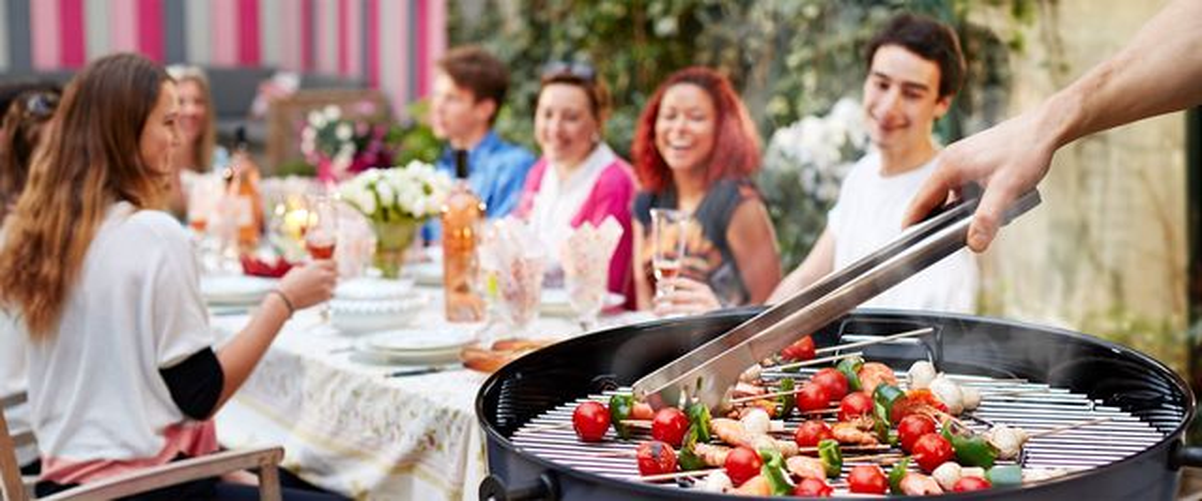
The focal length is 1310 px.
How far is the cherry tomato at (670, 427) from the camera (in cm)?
165.4
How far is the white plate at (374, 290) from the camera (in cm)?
293.0
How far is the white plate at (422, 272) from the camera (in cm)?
355.1
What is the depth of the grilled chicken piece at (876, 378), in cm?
188.4
